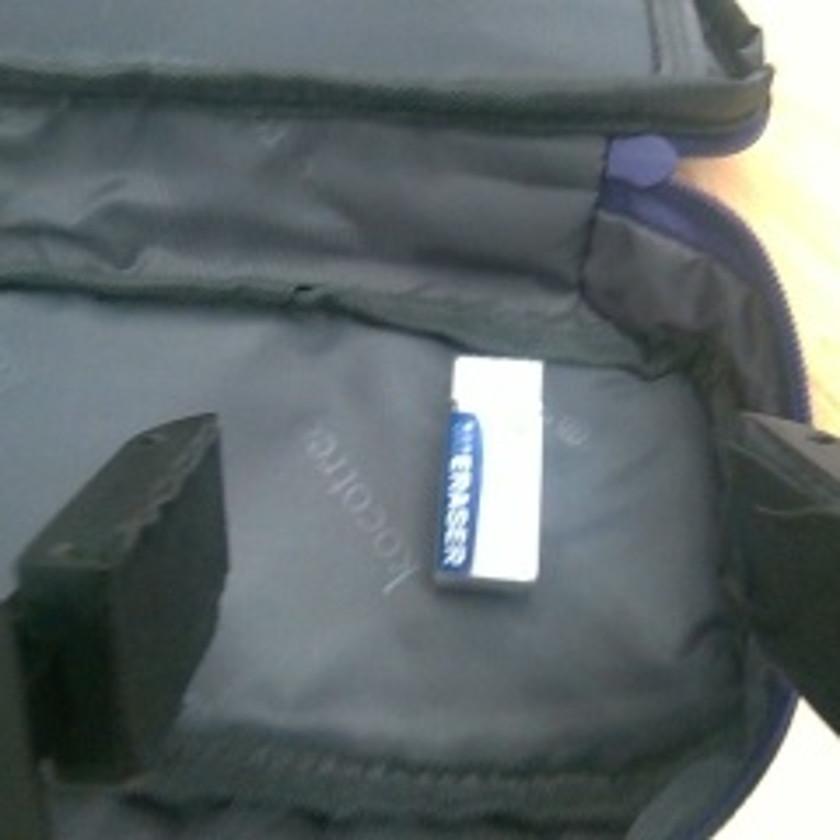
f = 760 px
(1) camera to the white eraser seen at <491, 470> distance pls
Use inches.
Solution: 5
